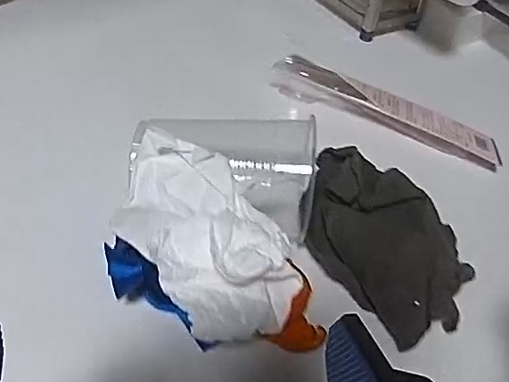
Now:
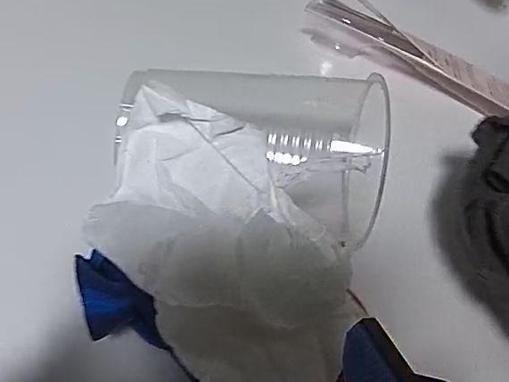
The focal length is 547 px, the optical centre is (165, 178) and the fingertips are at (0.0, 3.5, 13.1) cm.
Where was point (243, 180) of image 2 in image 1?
[215, 191]
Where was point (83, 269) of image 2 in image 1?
[109, 250]
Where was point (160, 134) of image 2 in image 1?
[160, 162]
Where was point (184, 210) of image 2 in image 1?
[176, 211]
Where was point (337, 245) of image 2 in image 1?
[287, 239]
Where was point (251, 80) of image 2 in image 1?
[220, 125]
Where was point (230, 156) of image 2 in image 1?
[206, 175]
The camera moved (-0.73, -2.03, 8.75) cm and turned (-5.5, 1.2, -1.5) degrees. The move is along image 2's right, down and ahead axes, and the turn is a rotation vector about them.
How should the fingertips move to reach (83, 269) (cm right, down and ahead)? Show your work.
Same point in image 1: (109, 250)
Lens distortion: small
With the camera's turn undone = (109, 250) rotated by (5.5, -1.2, 1.5) degrees = (97, 196)
Disparity in y = 196 - 269 = -73 px
Pixels from centre = 196 - 178 = 18 px
Depth = (focal length * move down - pixels from centre * move ahead) / disparity = (547 * (-2.03) - 18 * 8.75) / (-73) = (-1110.41 - 157.5) / (-73) = -1267.91 / (-73) = 17.4 cm
Right of the camera = (x - centre x) * depth / focal length = (83 - 165) * 17.4 / 547 = -2.6 cm
Down from the camera = (y - centre y) * depth / focal length = (269 - 178) * 17.4 / 547 = 2.9 cm
Offset = (right, down, depth) - fingertips = (-2.6, 2.9, 17.4) - (0.0, 3.5, 13.1) = (-2.6, -0.6, 4.3) cm
If I closed now, would that point be between the fingertips? no
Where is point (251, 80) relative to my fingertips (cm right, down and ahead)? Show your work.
Same point in image 1: (220, 125)
Lens distortion: small
With the camera's turn undone = (220, 125) rotated by (5.5, -1.2, 1.5) degrees = (211, 73)
Disparity in x = 211 - 251 = -40 px
Pixels from centre = 211 - 165 = 46 px
Depth = (focal length * move right - pixels from centre * move ahead) / disparity = (547 * (-0.73) - 46 * 8.75) / (-40) = (-399.31 - 402.5) / (-40) = -801.81 / (-40) = 20.0 cm
Right of the camera = (x - centre x) * depth / focal length = (251 - 165) * 20.0 / 547 = 3.1 cm
Down from the camera = (y - centre y) * depth / focal length = (80 - 178) * 20.0 / 547 = -3.6 cm
Offset = (right, down, depth) - fingertips = (3.1, -3.6, 20.0) - (0.0, 3.5, 13.1) = (3.1, -7.1, 6.9) cm
If I closed now, would that point be between the fingertips? no
